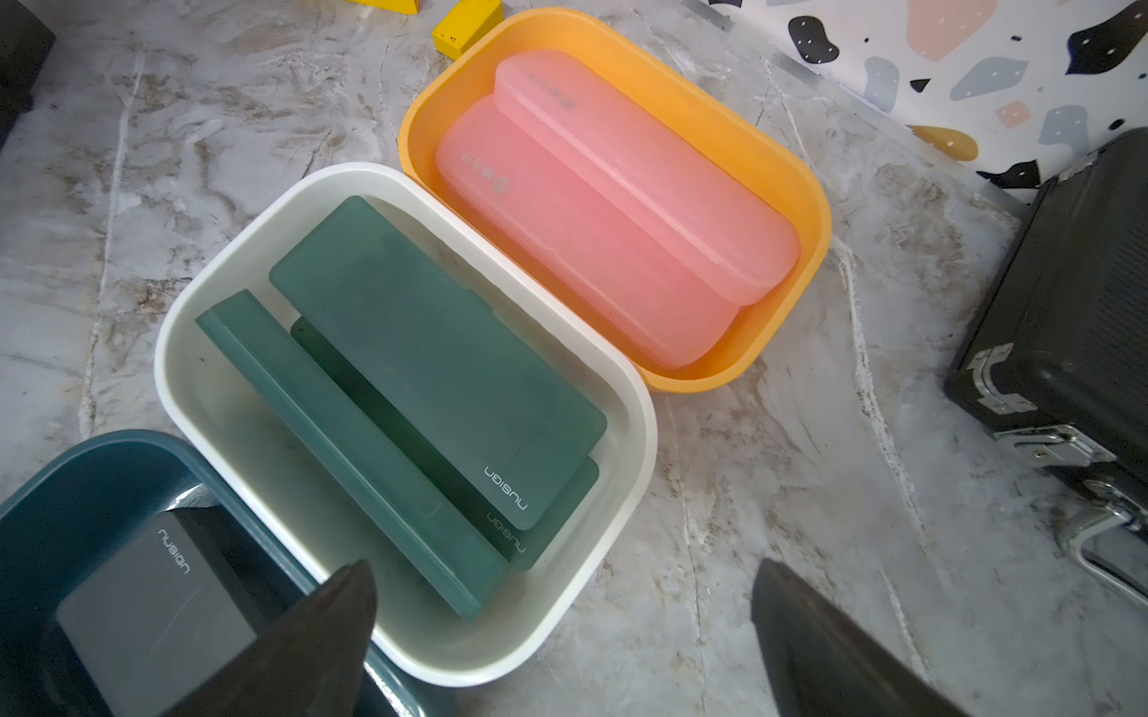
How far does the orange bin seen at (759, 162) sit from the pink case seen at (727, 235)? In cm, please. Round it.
Approximately 7 cm
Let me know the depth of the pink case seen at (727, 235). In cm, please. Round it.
Approximately 22 cm
